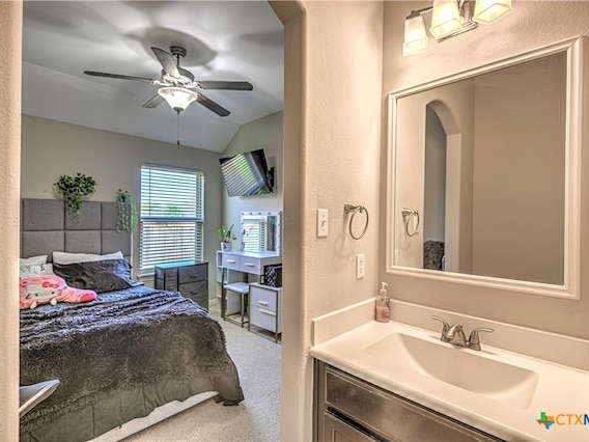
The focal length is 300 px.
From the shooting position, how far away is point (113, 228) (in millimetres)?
3806

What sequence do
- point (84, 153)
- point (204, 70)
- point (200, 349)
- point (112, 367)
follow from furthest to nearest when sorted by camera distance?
point (84, 153), point (204, 70), point (200, 349), point (112, 367)

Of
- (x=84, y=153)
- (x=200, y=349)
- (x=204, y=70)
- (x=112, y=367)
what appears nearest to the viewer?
(x=112, y=367)

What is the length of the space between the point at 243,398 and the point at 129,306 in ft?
3.97

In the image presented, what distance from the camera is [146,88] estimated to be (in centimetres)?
336

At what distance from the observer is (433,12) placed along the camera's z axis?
4.37 ft

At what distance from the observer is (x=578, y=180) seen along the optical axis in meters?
1.13

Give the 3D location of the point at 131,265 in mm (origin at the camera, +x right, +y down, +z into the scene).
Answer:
(-2165, 583, 3943)

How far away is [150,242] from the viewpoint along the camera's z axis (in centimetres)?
420

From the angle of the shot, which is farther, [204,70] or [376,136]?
[204,70]

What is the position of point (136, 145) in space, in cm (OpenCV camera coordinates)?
(-215, -102, 404)

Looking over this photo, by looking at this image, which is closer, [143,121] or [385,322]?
[385,322]

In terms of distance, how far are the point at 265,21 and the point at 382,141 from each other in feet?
4.23

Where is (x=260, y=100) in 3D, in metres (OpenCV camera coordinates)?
(-0.41, -1.48, 3.66)

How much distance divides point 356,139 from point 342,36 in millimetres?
468

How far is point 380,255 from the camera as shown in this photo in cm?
165

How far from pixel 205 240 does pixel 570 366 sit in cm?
438

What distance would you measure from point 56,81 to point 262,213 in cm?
266

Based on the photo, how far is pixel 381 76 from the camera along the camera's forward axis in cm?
165

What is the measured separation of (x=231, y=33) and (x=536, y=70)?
1.98m

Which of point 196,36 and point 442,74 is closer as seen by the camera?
point 442,74

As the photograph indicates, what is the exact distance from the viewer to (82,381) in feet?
5.77

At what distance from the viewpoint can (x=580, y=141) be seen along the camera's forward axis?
1.12 metres
